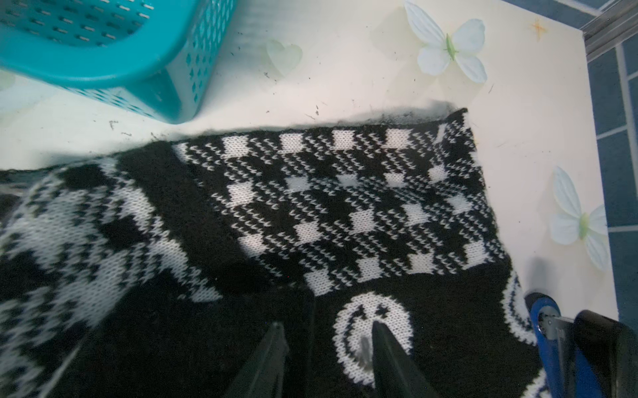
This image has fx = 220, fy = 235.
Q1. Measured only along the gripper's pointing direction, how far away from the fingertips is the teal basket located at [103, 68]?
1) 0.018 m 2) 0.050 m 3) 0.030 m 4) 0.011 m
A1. 3)

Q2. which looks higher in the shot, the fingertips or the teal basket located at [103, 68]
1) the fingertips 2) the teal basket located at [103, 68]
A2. 2)

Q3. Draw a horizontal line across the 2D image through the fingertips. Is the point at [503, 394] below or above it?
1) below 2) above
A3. 1)

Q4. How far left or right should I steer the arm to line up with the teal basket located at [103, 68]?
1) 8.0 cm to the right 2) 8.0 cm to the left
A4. 2)

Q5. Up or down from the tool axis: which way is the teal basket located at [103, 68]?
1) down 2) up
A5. 2)

